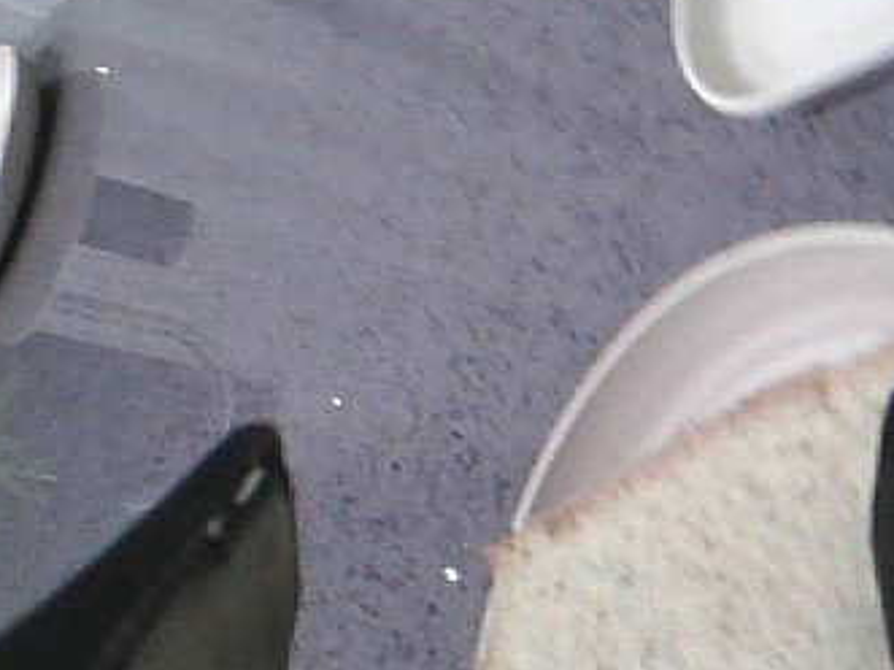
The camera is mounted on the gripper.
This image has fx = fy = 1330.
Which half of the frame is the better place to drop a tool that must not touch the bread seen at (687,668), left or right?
left

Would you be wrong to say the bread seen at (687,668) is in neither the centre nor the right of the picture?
yes

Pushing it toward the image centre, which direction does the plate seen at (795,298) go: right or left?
left

